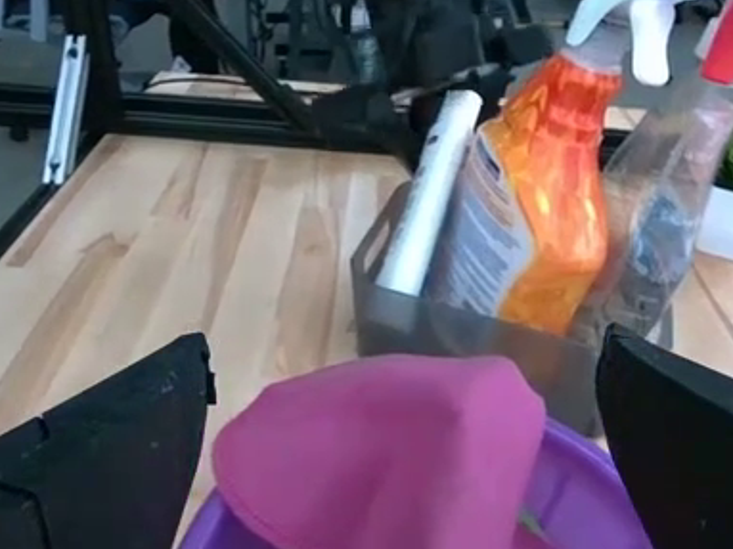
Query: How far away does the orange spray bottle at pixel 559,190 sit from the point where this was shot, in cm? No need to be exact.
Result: 34 centimetres
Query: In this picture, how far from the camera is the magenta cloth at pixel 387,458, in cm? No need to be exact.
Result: 20 centimetres
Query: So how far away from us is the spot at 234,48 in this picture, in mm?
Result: 612 millimetres
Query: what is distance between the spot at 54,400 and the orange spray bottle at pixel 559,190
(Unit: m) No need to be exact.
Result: 0.33 metres
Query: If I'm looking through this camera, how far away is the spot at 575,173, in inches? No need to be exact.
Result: 13 inches
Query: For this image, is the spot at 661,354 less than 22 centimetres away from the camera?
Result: Yes
